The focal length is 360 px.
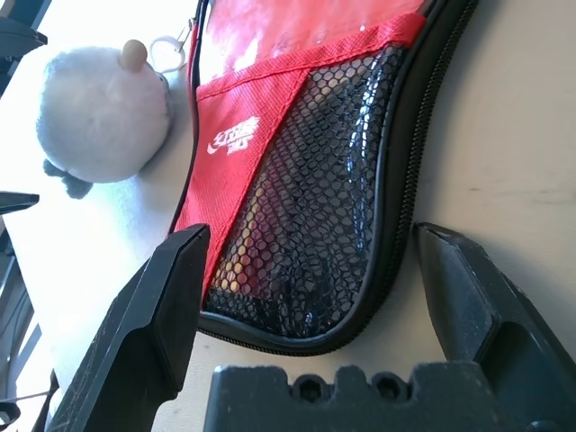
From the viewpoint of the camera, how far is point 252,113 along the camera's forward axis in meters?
0.168

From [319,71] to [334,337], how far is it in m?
0.107

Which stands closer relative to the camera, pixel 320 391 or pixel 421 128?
pixel 320 391

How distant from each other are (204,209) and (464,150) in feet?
0.367

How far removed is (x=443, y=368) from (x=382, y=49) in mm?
112

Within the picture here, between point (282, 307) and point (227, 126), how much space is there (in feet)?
0.327

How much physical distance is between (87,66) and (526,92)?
8.51 inches

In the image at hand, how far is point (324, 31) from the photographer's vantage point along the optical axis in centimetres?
15.7

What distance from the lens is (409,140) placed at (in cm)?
11.8

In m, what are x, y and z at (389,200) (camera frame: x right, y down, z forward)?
(0.034, -0.005, 0.112)

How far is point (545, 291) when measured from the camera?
93mm

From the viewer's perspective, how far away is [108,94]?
0.671 feet

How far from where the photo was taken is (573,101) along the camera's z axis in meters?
0.103

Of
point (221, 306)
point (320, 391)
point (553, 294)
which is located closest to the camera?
point (320, 391)

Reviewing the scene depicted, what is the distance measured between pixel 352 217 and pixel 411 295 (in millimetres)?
31

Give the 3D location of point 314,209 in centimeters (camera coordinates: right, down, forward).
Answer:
(1.1, -0.2, 12.7)

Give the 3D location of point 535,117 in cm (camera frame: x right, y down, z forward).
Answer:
(7.8, -3.0, 10.8)

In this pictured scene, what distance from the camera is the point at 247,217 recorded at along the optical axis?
0.472 ft

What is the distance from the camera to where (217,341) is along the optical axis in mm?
156

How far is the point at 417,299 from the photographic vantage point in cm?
11.2

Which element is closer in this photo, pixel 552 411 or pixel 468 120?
pixel 552 411

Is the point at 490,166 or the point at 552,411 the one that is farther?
the point at 490,166

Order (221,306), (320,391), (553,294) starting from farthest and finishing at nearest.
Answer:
(221,306)
(553,294)
(320,391)
